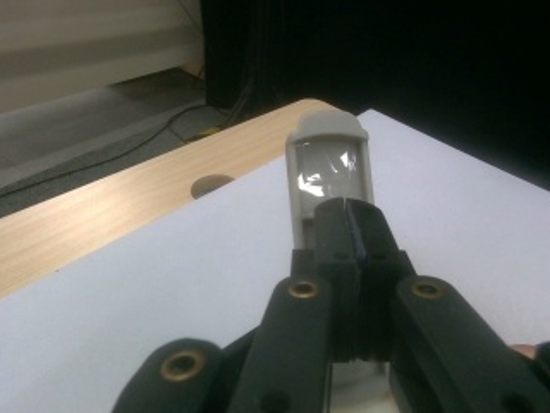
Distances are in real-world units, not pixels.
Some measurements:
As the crow flies, the spot at pixel 286,66 to the spot at pixel 177,303 is one hundred eight centimetres.
The z-distance from the camera to the spot at pixel 286,66 is one hundred twenty centimetres.
Of the spot at pixel 506,289 and the spot at pixel 409,377, the camera is closer to the spot at pixel 409,377.
The Euclidean distance from the spot at pixel 409,377 to the spot at pixel 459,19 measures eighty-eight centimetres.
Measured from the camera, the spot at pixel 459,19 is seventy-five centimetres away.
The spot at pixel 64,372 lies at roughly twenty-two centimetres from the camera.
Along the camera's viewing axis, the spot at pixel 98,23 is one hundred twenty-eight centimetres out.
The estimated depth of the spot at pixel 177,303 from the camera is twenty-six centimetres.
